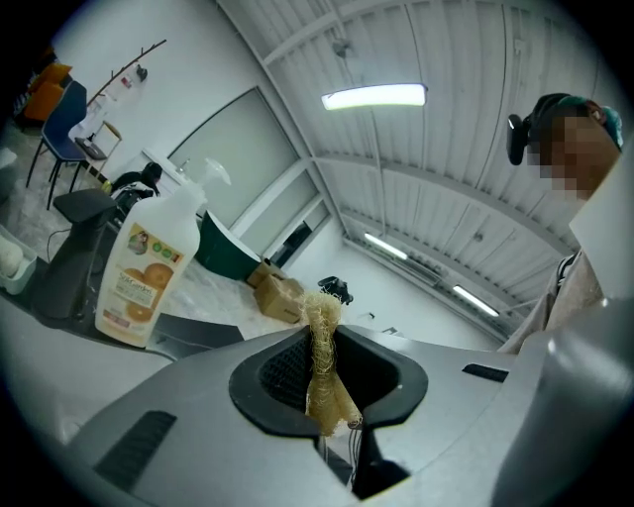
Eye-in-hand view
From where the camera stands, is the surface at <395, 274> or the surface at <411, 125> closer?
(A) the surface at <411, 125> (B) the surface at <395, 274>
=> A
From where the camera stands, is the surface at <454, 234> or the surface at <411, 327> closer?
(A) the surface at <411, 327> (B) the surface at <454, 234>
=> B
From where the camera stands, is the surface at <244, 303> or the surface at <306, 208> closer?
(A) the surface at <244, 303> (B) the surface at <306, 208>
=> A
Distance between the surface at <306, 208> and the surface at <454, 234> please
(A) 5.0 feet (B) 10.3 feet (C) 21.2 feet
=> B
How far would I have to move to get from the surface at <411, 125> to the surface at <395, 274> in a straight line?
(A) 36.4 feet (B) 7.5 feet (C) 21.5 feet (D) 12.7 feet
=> D
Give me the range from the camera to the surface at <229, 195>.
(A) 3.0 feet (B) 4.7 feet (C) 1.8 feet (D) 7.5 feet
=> D
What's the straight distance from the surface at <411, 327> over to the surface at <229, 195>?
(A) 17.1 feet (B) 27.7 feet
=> A
